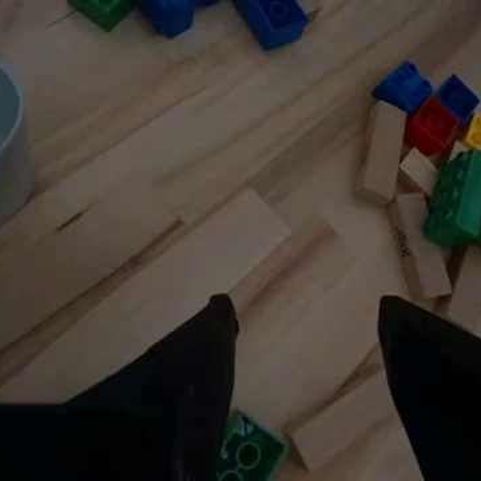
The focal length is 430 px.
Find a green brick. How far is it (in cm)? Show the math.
Location: (452, 225)
Edge pixels: (447, 246), (471, 150)
Size in the image = √((471 − 447)² + (246 − 150)²) = 99 px
Physical size ≈ 6.8 cm
Distance = focal length × physical size ÷ size in the image = 430 × 6.8 ÷ 99 = 29.5 cm
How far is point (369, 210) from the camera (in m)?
0.31
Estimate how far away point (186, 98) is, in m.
0.29
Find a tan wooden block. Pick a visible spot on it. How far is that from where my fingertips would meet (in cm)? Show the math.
Where the fingertips would meet: pixel (312, 320), depth ≈ 11.0 cm
Tan wooden block: pixel (384, 138), depth ≈ 31.5 cm
Ahead = object depth − fingertip depth = 31.5 − 11.0 = 20.5 cm
Right of the fingertips ≈ 7.1 cm
Down from the fingertips ≈ -9.7 cm
Total distance = √(ahead² + right² + down²) = √(20.5² + 7.1² + (-9.7)²) = 23.8 cm
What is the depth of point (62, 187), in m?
0.25
